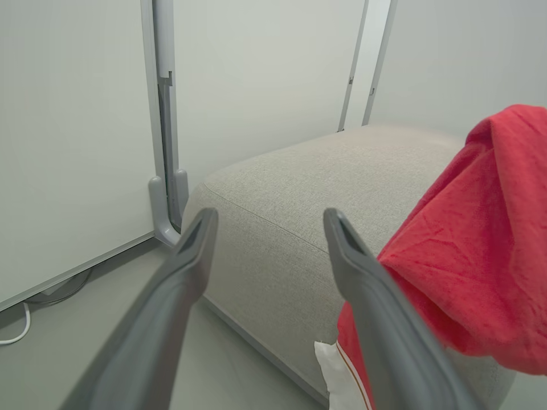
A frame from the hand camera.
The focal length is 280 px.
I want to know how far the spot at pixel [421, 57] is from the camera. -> Its depth is about 114.1 cm.
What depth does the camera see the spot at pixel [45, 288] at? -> 61.3 cm from the camera.
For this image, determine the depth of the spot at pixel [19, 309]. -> I'd estimate 62.2 cm.
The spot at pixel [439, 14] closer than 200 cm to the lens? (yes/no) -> Yes.
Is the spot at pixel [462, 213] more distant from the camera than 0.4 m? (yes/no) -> No.
